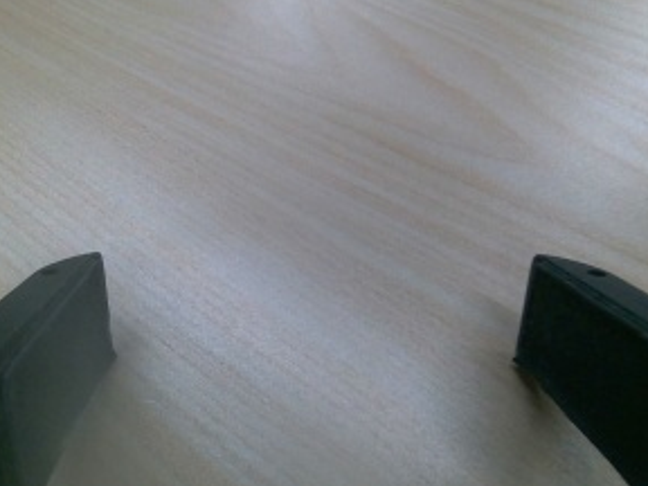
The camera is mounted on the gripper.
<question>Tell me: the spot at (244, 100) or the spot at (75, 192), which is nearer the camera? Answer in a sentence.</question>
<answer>Of the spot at (75, 192) and the spot at (244, 100), the one nearer the lens is the spot at (75, 192).</answer>
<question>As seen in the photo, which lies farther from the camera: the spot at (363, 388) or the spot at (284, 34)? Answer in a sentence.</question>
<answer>Between the spot at (363, 388) and the spot at (284, 34), the object deeper in the scene is the spot at (284, 34).</answer>
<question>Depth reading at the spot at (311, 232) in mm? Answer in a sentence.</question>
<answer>By my estimate, the spot at (311, 232) is 132 mm from the camera.</answer>
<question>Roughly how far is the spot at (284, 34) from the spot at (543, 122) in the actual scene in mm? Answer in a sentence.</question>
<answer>Between the spot at (284, 34) and the spot at (543, 122), the distance is 89 mm.</answer>
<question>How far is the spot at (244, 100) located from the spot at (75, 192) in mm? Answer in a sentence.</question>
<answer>A string stretched from the spot at (244, 100) to the spot at (75, 192) would measure 59 mm.</answer>
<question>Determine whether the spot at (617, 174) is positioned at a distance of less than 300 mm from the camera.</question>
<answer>yes</answer>
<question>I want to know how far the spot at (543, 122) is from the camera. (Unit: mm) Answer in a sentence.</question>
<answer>The image puts the spot at (543, 122) at a depth of 157 mm.</answer>
